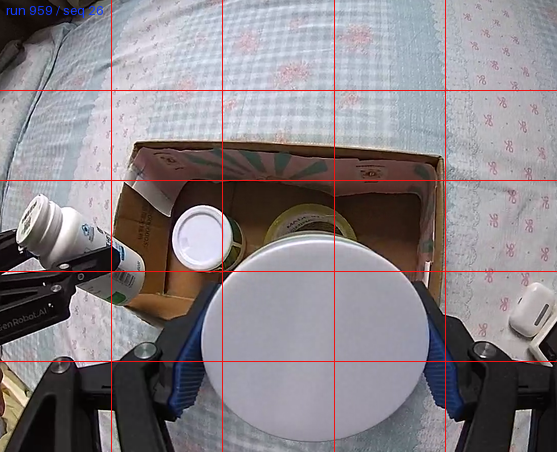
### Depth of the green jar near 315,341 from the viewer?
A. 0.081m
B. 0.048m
A

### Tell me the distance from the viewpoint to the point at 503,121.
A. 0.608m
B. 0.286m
B

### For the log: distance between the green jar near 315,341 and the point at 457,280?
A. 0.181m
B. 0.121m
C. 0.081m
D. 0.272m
D

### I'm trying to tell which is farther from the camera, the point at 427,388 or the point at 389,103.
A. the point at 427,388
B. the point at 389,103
B

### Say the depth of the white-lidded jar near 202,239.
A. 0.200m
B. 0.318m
B

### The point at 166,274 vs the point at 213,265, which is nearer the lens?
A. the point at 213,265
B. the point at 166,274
A

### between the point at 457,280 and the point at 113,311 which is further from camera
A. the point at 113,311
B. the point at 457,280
A

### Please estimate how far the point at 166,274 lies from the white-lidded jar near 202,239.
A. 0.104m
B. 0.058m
A

